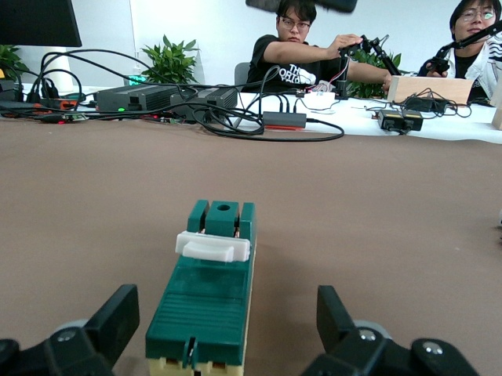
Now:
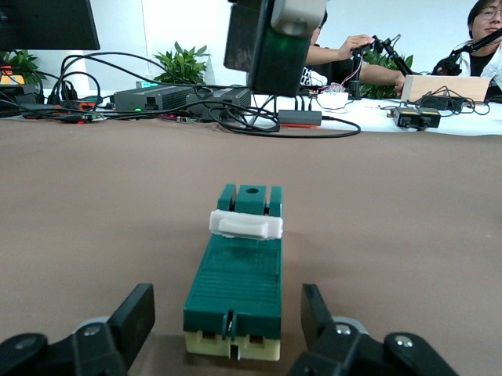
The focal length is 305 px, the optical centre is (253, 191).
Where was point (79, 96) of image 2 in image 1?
[61, 93]
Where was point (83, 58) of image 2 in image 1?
[63, 55]
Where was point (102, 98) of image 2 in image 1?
[85, 95]
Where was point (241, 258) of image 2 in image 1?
[209, 280]
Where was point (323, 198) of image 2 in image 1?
[301, 208]
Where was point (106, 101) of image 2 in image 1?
[89, 98]
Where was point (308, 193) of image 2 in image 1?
[286, 202]
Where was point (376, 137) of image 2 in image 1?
[359, 141]
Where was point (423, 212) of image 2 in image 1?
[398, 223]
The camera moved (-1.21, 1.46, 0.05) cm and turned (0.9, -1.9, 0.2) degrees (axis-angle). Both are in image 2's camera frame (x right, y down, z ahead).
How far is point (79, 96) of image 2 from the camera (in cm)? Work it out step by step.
Match in image 1: (61, 93)
Lens distortion: small
Without the rotation = (61, 93) rotated by (-0.9, 1.9, -0.2) degrees = (75, 101)
Disparity in y = 101 - 96 = 5 px, too small to triangulate
Depth ≈ 91.5 cm
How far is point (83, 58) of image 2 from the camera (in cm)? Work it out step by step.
Match in image 1: (63, 55)
Lens distortion: small
Without the rotation = (63, 55) rotated by (-0.9, 1.9, -0.2) degrees = (78, 64)
Disparity in y = 64 - 58 = 6 px, too small to triangulate
Depth ≈ 74.6 cm
